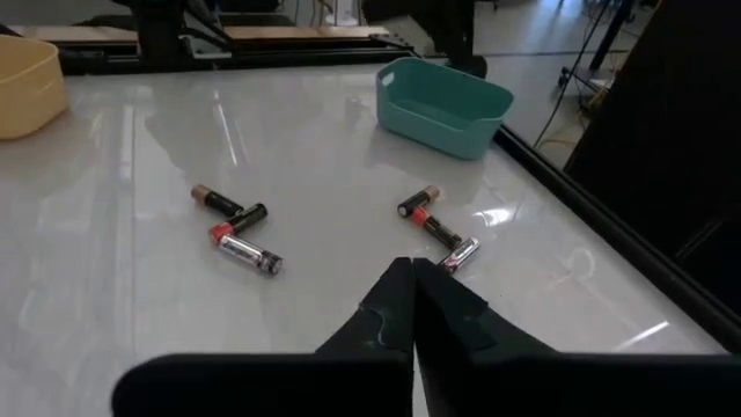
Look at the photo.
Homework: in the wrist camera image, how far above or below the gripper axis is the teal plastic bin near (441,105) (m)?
up: 0.011 m

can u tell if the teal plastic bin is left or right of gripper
right

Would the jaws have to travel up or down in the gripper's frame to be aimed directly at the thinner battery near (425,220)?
down

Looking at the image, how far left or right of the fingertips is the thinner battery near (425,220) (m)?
right: 0.035 m

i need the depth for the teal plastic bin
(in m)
approx. 0.497 m

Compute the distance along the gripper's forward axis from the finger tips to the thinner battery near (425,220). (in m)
approx. 0.216 m

